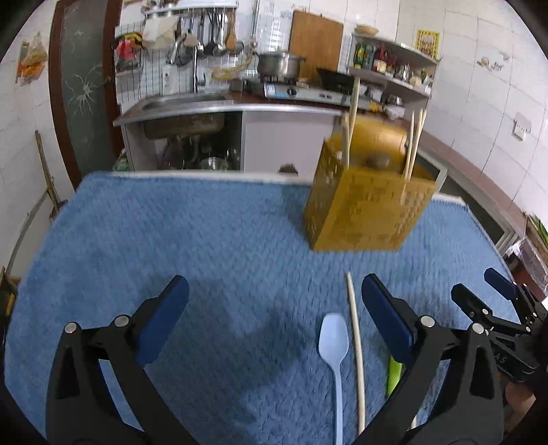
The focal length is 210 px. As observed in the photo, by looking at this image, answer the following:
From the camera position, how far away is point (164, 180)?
0.355 m

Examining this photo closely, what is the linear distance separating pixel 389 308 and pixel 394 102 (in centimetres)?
192.7

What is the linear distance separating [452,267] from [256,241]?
0.359m

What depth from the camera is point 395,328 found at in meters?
0.068

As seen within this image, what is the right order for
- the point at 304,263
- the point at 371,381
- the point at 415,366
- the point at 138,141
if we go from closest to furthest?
1. the point at 415,366
2. the point at 371,381
3. the point at 304,263
4. the point at 138,141

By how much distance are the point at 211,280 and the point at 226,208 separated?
12.8 cm

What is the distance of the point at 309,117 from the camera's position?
41.41 inches

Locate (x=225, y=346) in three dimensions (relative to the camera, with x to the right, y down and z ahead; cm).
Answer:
(-4.6, 12.3, 17.4)

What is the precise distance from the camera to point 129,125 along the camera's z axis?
0.731 metres

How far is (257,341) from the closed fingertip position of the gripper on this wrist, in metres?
0.102

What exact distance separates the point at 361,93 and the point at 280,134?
3.052 ft

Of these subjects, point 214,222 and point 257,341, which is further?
point 214,222

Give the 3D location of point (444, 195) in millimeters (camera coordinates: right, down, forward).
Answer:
(507, -67, 475)

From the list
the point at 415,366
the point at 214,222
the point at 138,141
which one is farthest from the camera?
the point at 138,141

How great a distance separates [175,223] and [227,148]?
1.141m

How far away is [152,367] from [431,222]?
1.753ft

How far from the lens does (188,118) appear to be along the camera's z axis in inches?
34.25

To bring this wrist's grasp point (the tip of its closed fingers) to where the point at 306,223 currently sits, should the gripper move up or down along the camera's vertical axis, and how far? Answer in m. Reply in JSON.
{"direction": "up", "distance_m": 0.028}

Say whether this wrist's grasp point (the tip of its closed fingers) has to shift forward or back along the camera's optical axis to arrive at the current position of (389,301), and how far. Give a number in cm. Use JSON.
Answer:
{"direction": "back", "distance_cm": 5.1}

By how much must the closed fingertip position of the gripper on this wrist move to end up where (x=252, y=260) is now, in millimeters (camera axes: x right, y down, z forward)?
(-25, 17, 125)

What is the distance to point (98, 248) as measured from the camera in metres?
0.225

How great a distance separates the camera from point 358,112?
112.8cm

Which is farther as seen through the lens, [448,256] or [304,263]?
[448,256]

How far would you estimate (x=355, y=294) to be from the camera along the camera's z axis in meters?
0.233

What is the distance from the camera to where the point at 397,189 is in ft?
0.701

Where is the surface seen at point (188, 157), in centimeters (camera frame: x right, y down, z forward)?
(-53.8, -38.9, 123.1)
